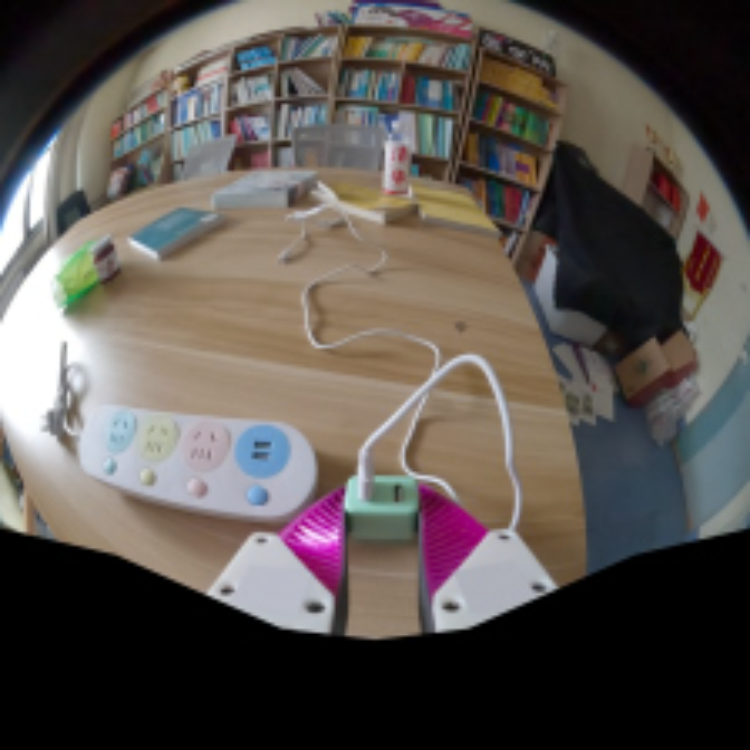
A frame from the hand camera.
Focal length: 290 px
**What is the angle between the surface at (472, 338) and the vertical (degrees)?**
90

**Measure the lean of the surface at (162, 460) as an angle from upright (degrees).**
87

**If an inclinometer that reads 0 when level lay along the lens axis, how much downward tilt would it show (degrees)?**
51

